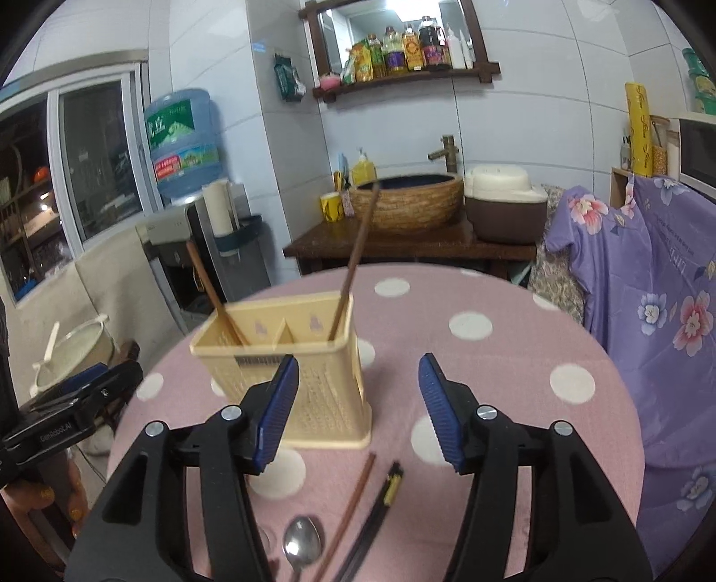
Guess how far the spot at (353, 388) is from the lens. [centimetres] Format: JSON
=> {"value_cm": 21.9}
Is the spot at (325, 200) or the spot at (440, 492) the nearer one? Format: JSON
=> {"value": "spot at (440, 492)"}
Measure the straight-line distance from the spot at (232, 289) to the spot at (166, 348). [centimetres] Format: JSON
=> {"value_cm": 43.7}
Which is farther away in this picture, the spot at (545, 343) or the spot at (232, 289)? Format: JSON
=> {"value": "spot at (232, 289)"}
